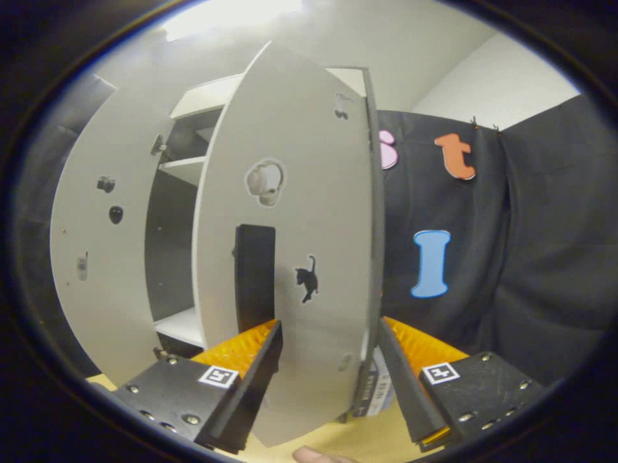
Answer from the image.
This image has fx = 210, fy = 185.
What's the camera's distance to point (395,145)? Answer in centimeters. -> 78 centimeters
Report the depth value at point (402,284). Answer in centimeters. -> 75 centimeters
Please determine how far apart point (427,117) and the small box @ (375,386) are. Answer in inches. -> 49 inches
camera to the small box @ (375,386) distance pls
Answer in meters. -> 0.35 meters
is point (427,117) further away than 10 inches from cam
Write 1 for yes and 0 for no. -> 1
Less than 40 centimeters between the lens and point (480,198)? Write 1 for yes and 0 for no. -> 0
